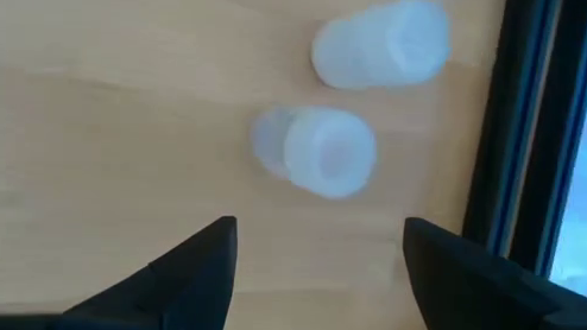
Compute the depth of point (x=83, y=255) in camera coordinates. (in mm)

166 mm

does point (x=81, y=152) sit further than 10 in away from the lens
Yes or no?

no

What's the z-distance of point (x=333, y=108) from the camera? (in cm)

20.3 cm

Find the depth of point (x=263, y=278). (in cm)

20.2 cm

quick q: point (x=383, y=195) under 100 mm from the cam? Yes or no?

no

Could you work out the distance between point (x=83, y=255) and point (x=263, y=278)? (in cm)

8.7 cm

